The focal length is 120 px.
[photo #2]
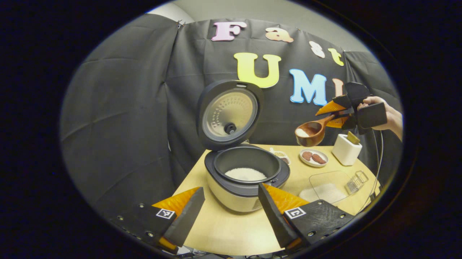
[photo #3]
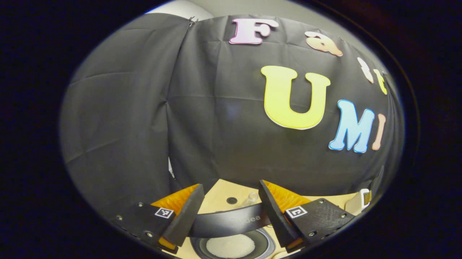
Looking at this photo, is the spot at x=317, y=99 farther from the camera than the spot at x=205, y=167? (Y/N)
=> N
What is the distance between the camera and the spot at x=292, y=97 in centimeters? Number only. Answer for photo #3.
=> 44.8
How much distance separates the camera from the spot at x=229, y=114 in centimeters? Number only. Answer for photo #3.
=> 55.1
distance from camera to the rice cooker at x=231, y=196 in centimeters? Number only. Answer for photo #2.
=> 24.5
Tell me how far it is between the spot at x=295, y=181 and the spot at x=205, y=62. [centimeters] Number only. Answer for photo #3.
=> 90.6
